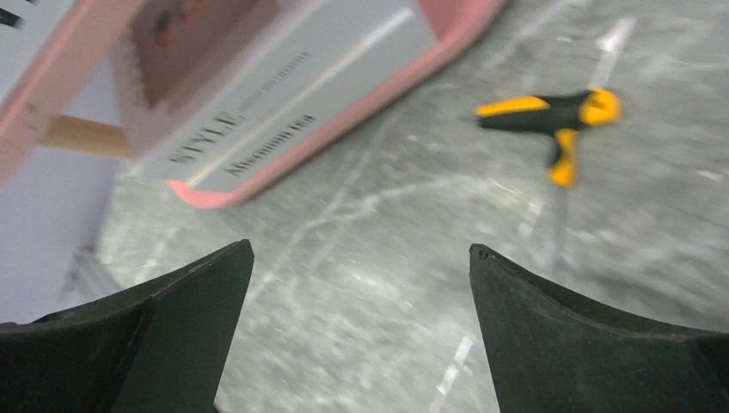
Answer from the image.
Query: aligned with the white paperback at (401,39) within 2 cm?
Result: No
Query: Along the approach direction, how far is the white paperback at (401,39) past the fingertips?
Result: 13.7 cm
